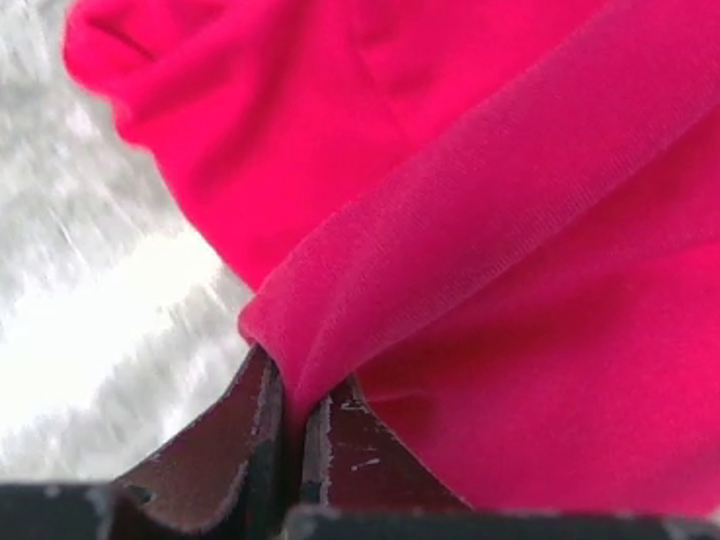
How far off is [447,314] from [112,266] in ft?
0.320

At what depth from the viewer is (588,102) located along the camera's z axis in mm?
144

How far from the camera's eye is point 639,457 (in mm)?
181

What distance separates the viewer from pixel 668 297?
0.585ft

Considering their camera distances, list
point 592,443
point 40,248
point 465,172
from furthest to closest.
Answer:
1. point 40,248
2. point 592,443
3. point 465,172

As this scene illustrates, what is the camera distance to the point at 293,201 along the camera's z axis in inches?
7.91

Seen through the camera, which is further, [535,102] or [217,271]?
[217,271]

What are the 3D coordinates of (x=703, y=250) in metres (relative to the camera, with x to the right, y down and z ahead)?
(0.080, -0.005, 0.179)

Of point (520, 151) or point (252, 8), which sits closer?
point (520, 151)

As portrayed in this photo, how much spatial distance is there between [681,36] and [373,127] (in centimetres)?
7.7

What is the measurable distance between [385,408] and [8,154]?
125 mm

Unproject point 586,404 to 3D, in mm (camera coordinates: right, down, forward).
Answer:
(52, 31, 177)

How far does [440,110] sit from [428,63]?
0.042 feet

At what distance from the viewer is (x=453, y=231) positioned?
5.45 inches

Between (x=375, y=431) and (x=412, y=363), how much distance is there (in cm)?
7.3

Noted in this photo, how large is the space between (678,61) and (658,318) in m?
0.059

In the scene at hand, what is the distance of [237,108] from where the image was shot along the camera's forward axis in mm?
197

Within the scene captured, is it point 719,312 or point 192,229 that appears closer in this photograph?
point 719,312

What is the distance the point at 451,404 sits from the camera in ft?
0.571

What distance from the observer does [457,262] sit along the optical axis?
141 mm

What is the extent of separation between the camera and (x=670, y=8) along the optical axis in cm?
15.0

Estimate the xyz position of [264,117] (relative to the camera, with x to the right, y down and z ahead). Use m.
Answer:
(-0.025, -0.040, 0.199)

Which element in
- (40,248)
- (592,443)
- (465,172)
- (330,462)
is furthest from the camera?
(40,248)
